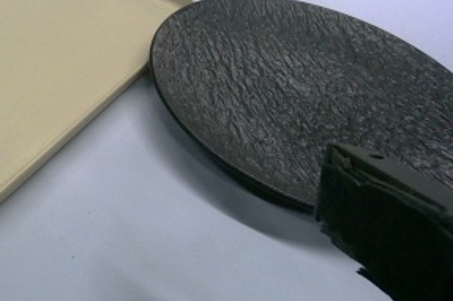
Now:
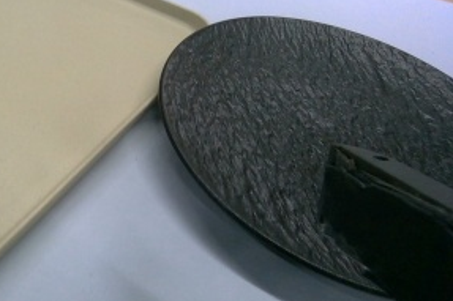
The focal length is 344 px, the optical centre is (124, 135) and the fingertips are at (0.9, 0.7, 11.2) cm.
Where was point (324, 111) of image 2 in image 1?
[301, 77]
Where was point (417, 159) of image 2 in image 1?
[383, 118]
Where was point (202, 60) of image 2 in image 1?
[189, 32]
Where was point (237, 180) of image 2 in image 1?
[221, 131]
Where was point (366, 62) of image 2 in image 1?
[340, 35]
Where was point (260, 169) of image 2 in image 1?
[242, 124]
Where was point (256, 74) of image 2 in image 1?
[239, 46]
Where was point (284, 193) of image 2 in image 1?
[263, 143]
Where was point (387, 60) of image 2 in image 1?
[359, 34]
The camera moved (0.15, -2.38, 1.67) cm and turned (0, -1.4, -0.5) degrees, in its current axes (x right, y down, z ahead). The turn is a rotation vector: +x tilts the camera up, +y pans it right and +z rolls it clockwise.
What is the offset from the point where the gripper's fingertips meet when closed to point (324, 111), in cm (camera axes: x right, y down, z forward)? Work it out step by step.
Same point in image 1: (301, 77)
Lens distortion: small
Corrected for the turn = (301, 77) rotated by (0, 1.4, 0.5) degrees = (312, 78)
Shift in y = 78 − 111 = -33 px
Pixels from centre = 78 − 135 = -57 px
Depth = (focal length × move down − pixels from centre × move ahead) / shift = (344 × (-2.38) − (-57) × 1.67) / (-33) = (-818.72 − (-95.19)) / (-33) = -723.53 / (-33) = 21.9 cm
Right of the camera = (x − centre x) × depth / focal length = (324 − 124) × 21.9 / 344 = 12.7 cm
Down from the camera = (y − centre y) × depth / focal length = (111 − 135) × 21.9 / 344 = -1.5 cm
Offset = (right, down, depth) − fingertips = (12.7, -1.5, 21.9) − (0.9, 0.7, 11.2) = (11.8, -2.2, 10.7) cm
Between the fingers? no
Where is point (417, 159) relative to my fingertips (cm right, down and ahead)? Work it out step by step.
Same point in image 1: (383, 118)
Lens distortion: small
Corrected for the turn = (383, 118) rotated by (0, 1.4, 0.5) degrees = (397, 120)
Shift in y = 120 − 159 = -39 px
Pixels from centre = 120 − 135 = -15 px
Depth = (focal length × move down − pixels from centre × move ahead) / shift = (344 × (-2.38) − (-15) × 1.67) / (-39) = (-818.72 − (-25.05)) / (-39) = -793.67 / (-39) = 20.4 cm
Right of the camera ≈ 17.6 cm
Down from the camera ≈ 1.5 cm
Offset = (right, down, depth) − fingertips = (17.6, 1.5, 20.4) − (0.9, 0.7, 11.2) = (16.7, 0.8, 9.2) cm
Between the fingers? no
